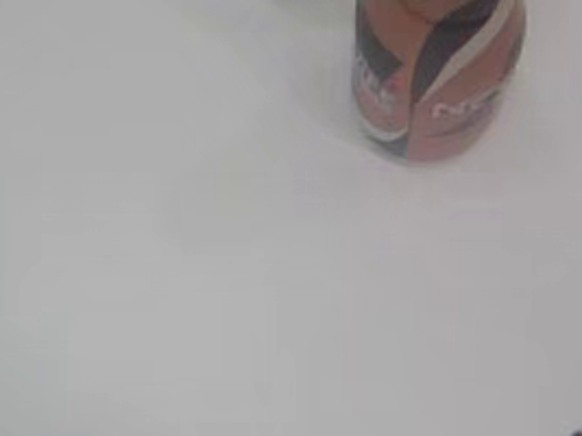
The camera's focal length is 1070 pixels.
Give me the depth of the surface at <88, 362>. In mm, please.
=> about 403 mm
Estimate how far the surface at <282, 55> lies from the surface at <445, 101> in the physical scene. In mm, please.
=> about 99 mm
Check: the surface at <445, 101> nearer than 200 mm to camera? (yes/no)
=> no
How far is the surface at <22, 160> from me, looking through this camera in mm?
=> about 425 mm
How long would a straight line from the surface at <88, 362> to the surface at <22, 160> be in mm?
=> about 85 mm
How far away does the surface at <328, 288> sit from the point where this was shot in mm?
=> about 407 mm
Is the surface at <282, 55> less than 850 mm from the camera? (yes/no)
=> yes
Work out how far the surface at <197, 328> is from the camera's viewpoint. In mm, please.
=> about 405 mm
